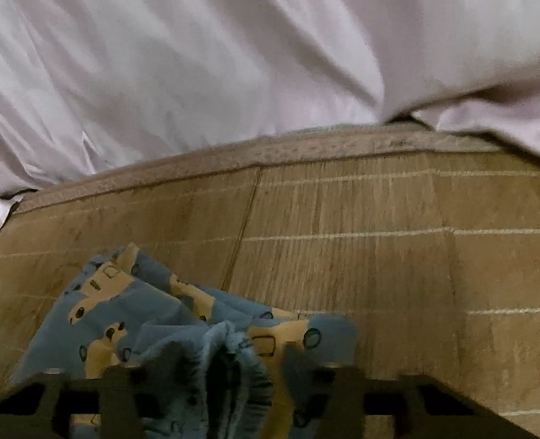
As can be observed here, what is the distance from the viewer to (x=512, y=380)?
144 mm

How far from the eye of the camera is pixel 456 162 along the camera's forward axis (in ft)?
0.891

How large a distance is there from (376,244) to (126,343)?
0.566 feet

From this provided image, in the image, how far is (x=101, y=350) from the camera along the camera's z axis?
0.179m

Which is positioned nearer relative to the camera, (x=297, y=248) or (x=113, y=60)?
(x=297, y=248)

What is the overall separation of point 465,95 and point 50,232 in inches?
19.13

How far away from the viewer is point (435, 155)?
0.932 ft

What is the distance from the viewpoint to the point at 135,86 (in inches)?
14.41

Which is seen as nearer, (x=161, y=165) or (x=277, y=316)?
(x=277, y=316)

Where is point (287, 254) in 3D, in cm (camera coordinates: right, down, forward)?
(1.2, 2.5, 25.8)

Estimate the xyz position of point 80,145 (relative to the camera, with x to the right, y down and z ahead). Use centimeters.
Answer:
(-28.0, -11.9, 48.1)

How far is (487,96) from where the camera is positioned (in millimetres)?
250

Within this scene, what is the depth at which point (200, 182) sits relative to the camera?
1.186 ft

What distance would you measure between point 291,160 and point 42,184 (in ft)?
1.479

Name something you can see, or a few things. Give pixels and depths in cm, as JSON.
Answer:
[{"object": "pants", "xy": [112, 312], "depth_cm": 21.1}]

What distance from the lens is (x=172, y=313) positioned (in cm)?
21.0

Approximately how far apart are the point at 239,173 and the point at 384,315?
0.205 m

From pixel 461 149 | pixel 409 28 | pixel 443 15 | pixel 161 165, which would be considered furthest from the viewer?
pixel 161 165
